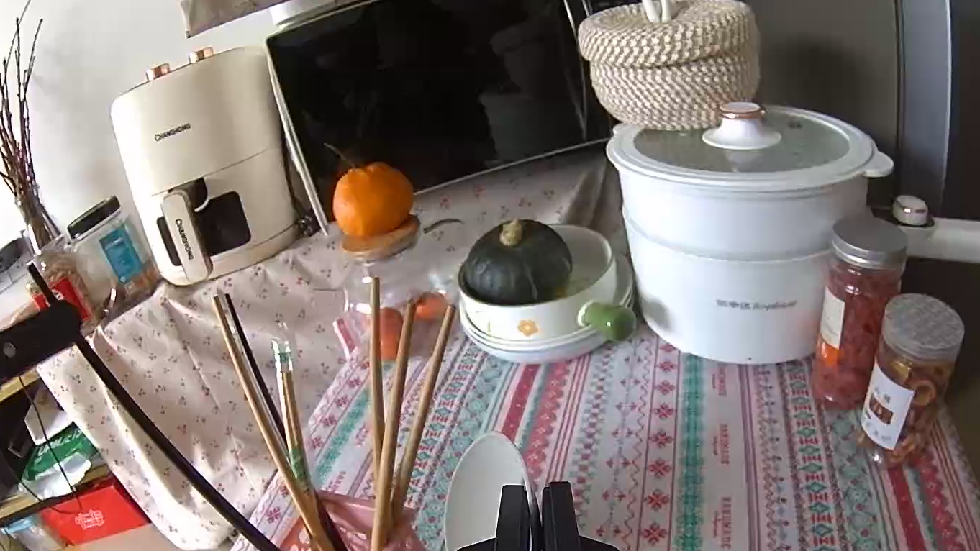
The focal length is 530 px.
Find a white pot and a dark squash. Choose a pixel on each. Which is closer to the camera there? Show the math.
White pot: at (718, 310), depth ≈ 40.6 cm
Dark squash: at (522, 265), depth ≈ 46.8 cm
Depths: 40.6 < 46.8
Closer: white pot
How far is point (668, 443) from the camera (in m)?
0.397
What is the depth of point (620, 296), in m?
0.485
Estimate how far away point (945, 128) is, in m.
0.397
